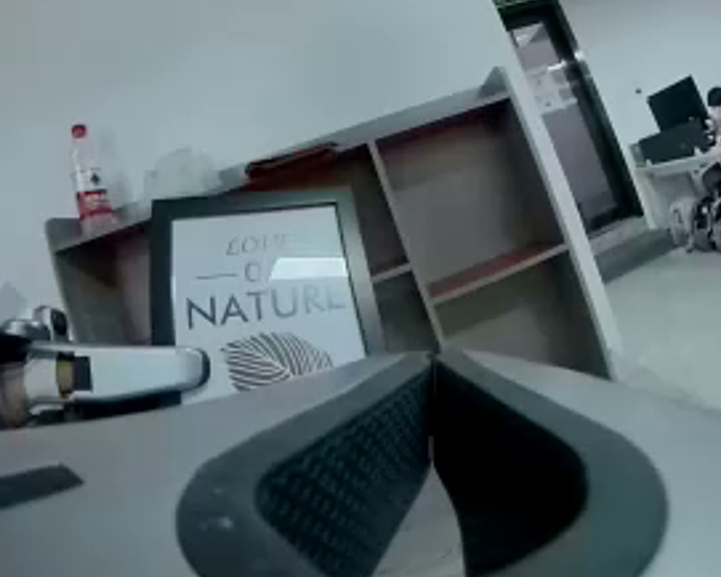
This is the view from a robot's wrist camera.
Operator: I need to know which is nearer the camera, the surface at (259, 216) or the shelf @ (474, 190).
Robot: The surface at (259, 216).
Operator: I need to know which is nearer the camera, the surface at (631, 118) or the surface at (317, 179).
Robot: The surface at (317, 179).
Operator: What's the depth to the surface at (477, 275)?
Robot: 668 mm.
Operator: How much distance separates the camera from the surface at (288, 105)?
Robot: 736 mm.
Operator: How far from the camera would you say the surface at (552, 160) is?
Robot: 657 mm.
Operator: the depth at the surface at (203, 59)?
Robot: 735 mm.
Operator: Give me the direct distance from the surface at (477, 275) to the shelf @ (474, 190).
Robot: 180 mm.
